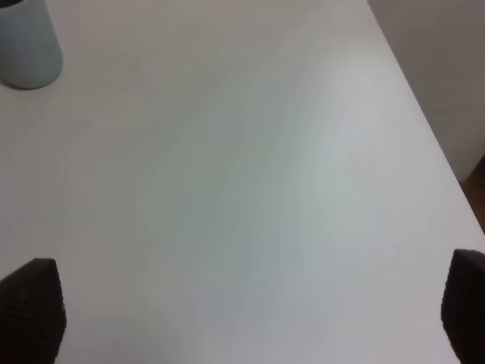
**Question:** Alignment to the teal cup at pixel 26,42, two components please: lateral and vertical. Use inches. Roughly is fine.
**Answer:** left: 7 in, up: 1 in

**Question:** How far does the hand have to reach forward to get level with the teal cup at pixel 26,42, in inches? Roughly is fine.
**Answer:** ~12 in

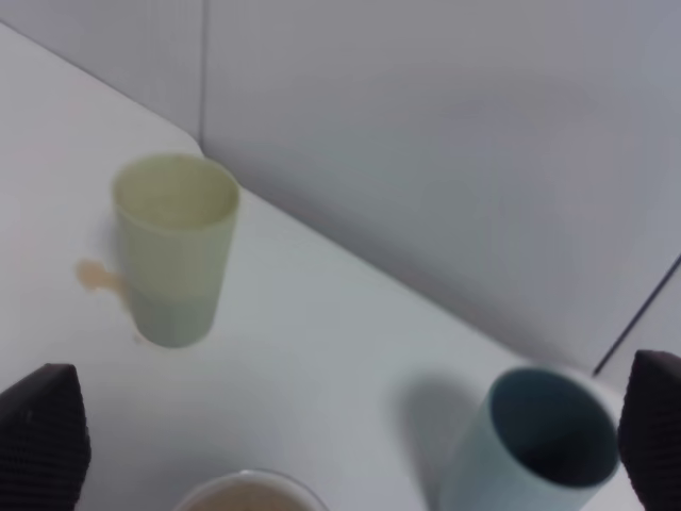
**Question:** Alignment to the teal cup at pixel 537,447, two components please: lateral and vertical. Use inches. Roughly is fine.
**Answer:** right: 4 in, down: 6 in

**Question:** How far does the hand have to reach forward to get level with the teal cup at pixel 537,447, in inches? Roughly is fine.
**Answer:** ~7 in

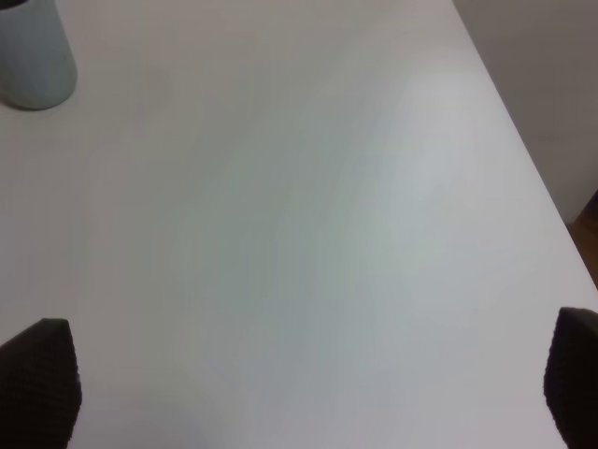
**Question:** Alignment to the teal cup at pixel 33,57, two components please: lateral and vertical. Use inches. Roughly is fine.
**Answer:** left: 7 in, up: 1 in

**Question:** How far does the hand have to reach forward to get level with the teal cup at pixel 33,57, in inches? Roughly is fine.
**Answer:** ~12 in

